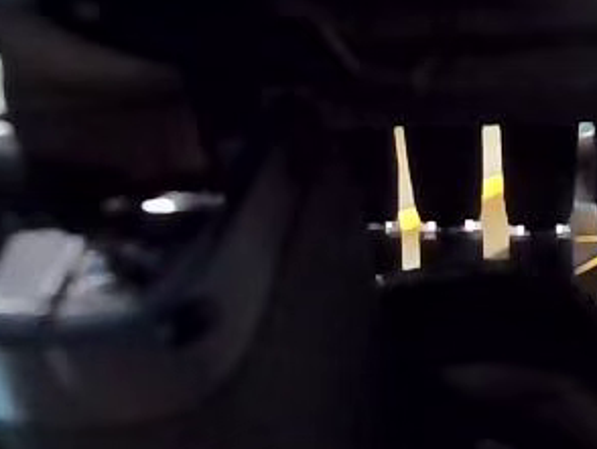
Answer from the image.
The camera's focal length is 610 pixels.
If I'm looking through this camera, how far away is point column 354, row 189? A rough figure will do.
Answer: 0.07 m or so.
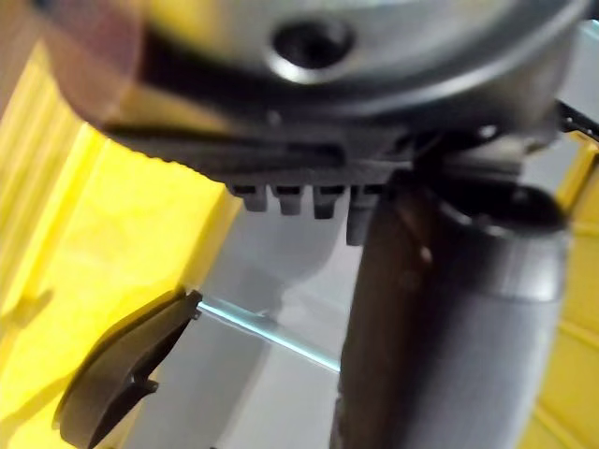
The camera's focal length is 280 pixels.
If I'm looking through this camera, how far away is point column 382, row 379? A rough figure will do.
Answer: 0.06 m or so.
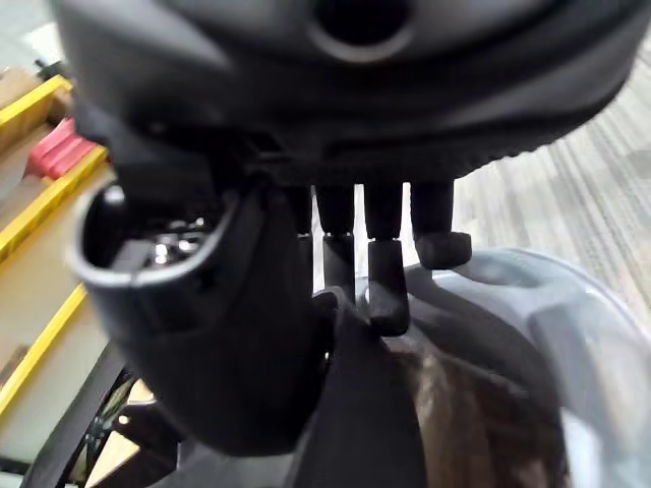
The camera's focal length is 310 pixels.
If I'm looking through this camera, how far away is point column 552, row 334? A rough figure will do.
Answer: 0.13 m or so.
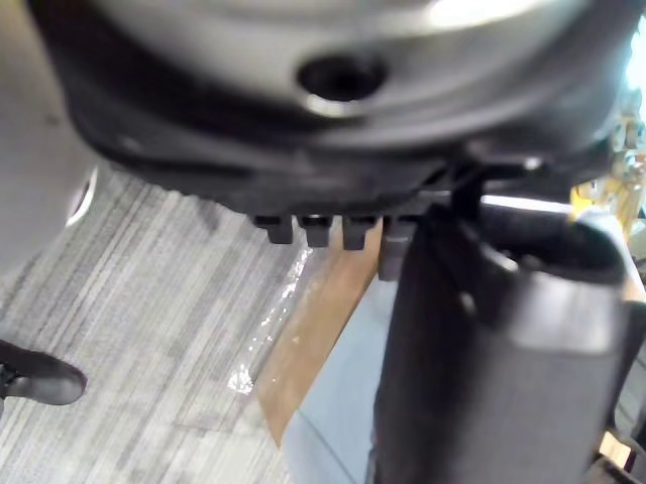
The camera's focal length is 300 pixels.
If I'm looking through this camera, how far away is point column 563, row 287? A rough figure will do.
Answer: 0.04 m or so.
